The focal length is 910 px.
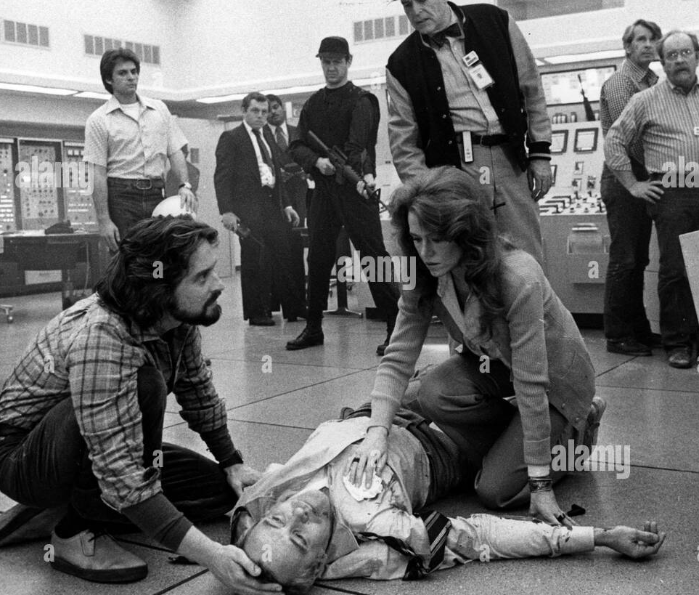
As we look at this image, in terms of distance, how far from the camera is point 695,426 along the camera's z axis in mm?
3035

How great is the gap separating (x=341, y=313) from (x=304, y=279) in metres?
0.39

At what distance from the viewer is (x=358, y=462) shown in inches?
76.2

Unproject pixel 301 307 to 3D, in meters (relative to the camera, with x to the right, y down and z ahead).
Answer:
(-0.35, 0.07, 6.65)

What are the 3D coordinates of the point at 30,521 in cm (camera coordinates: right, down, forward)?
(-74, 52, 213)

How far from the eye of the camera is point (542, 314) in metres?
2.12

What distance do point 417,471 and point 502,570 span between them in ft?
1.20

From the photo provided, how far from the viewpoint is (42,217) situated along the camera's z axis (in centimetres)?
1176

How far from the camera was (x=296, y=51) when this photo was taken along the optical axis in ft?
36.9

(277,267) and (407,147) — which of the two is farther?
(277,267)

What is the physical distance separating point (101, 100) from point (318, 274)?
7.67 m

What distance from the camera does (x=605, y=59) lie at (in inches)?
376

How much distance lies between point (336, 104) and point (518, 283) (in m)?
3.31

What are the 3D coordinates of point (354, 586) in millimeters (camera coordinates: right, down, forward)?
(10, 581, 1825)

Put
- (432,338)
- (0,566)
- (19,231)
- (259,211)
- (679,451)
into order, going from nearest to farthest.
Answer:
1. (0,566)
2. (679,451)
3. (432,338)
4. (259,211)
5. (19,231)

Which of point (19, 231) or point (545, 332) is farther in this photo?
point (19, 231)

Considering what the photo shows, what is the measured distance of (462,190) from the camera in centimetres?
202

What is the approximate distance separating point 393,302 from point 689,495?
8.96ft

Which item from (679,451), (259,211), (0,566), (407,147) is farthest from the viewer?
(259,211)

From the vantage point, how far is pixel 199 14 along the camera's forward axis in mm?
12062

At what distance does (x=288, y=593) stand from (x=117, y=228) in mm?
3215

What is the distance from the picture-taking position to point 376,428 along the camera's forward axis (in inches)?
81.0

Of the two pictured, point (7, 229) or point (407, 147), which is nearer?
point (407, 147)
